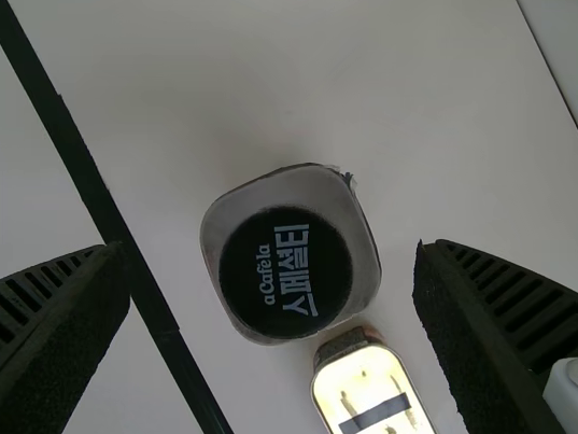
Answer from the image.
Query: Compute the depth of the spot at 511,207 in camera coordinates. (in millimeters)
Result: Around 279 mm.
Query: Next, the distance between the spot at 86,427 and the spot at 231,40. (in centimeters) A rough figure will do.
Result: Around 28 cm.
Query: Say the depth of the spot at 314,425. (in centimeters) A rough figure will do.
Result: Around 29 cm.
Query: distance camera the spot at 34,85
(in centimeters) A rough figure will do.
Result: Around 29 cm.
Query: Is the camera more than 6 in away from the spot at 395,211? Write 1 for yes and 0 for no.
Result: 1
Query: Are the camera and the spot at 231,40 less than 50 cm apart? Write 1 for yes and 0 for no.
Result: 1
